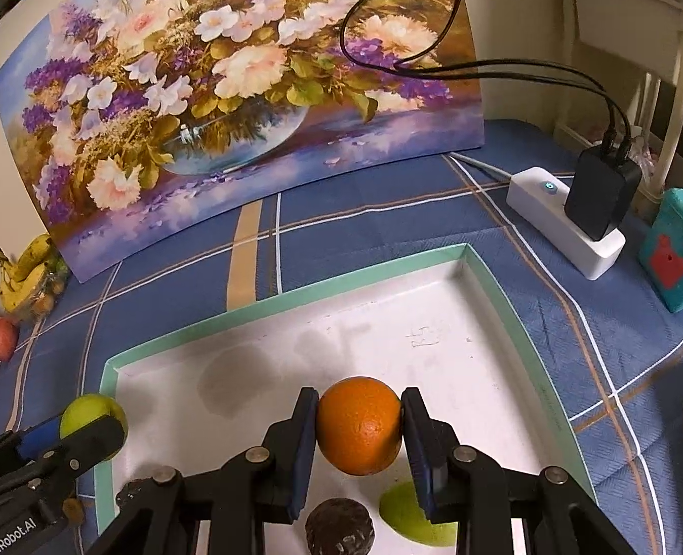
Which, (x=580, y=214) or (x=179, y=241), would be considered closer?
(x=580, y=214)

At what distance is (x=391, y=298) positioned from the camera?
20.7 cm

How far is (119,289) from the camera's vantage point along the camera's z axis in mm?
300

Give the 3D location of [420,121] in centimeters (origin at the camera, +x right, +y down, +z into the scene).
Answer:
(8.4, -17.5, 30.5)

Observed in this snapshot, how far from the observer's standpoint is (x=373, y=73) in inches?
10.61

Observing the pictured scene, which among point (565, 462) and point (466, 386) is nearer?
point (565, 462)

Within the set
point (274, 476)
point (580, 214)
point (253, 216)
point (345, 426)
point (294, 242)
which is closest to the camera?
point (274, 476)

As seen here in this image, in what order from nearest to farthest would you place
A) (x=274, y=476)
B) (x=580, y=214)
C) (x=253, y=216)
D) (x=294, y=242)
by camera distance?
1. (x=274, y=476)
2. (x=580, y=214)
3. (x=294, y=242)
4. (x=253, y=216)

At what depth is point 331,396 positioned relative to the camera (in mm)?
102

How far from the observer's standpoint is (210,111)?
0.270 m

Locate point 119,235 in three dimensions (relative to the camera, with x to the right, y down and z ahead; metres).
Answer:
(-0.286, -0.064, 0.324)

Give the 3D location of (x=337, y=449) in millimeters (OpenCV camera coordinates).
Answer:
(-2, 56, 91)

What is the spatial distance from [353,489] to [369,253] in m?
0.169

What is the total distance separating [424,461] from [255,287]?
0.196m

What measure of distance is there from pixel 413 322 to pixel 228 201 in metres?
0.251

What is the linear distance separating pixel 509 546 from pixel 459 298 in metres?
0.172

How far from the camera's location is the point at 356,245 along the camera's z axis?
0.829 feet

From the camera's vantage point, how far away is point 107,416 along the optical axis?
4.45 inches

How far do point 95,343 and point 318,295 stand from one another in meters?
0.265

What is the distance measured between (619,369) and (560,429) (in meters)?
0.082

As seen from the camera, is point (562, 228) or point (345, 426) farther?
point (562, 228)

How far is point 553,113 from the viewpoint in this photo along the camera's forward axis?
1.195 feet

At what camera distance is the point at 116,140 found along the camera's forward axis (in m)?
0.259
